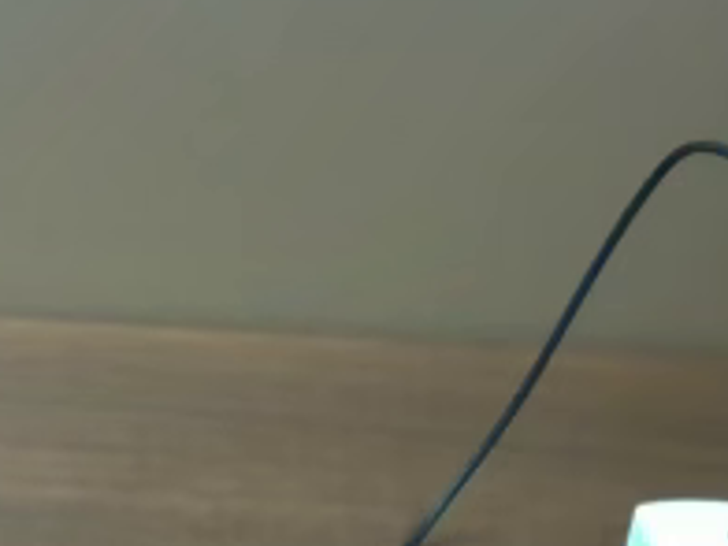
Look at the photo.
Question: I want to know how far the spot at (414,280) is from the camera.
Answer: 0.640 metres

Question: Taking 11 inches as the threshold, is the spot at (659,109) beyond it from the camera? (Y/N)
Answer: Y

